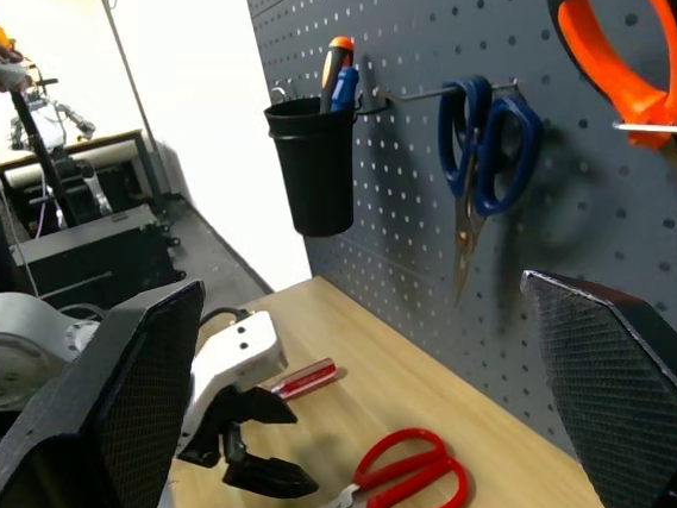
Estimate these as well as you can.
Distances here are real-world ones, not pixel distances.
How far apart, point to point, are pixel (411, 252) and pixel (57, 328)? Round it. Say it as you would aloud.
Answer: Thirty-two centimetres
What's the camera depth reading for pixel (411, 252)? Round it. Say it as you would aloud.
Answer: Forty-nine centimetres
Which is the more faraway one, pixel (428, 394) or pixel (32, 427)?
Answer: Pixel (428, 394)
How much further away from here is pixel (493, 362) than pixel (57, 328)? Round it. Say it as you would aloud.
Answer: Twelve centimetres
